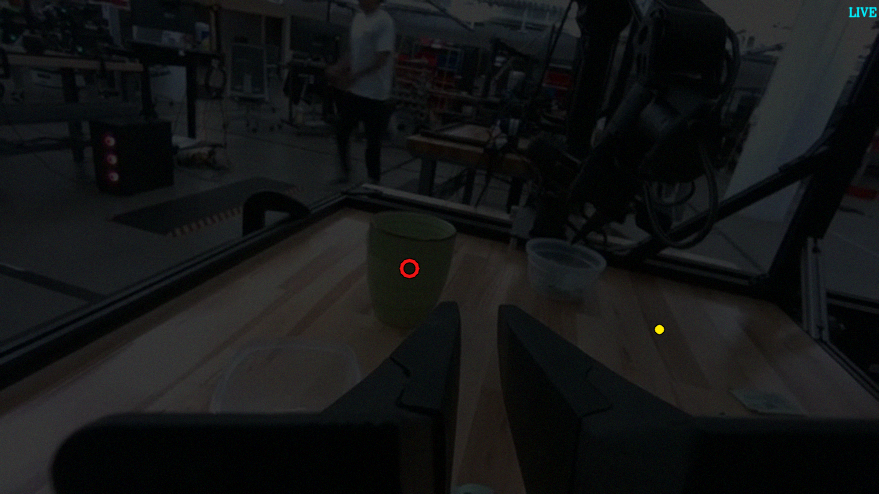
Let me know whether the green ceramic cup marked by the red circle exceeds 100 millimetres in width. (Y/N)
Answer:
N
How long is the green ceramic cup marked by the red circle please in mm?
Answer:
130 millimetres
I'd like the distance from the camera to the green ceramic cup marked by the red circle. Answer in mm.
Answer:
453 millimetres
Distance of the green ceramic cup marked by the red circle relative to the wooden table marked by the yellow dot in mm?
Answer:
348 millimetres
